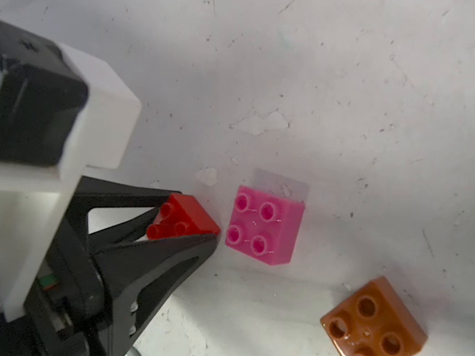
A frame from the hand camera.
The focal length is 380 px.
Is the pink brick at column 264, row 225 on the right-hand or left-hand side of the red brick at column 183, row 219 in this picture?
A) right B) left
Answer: A
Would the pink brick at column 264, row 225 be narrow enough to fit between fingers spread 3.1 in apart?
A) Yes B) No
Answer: A
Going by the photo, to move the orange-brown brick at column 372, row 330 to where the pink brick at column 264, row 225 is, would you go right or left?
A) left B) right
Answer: A
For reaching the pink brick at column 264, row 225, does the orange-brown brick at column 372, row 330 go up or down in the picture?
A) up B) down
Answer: A
